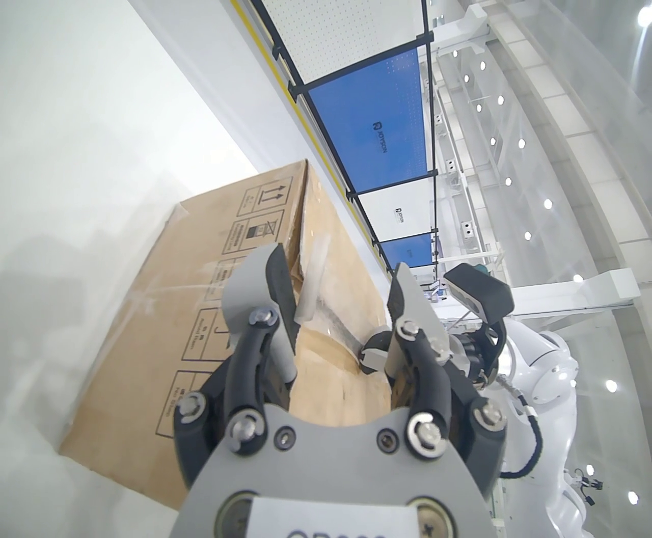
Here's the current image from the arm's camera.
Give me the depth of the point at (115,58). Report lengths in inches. 8.3 in.
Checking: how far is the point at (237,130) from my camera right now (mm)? 1278 mm.
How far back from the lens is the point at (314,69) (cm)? 188.1 cm.
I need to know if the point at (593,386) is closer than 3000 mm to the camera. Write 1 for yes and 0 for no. 0
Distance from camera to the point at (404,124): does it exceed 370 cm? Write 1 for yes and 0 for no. 0
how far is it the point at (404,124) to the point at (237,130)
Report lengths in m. 1.713 m.
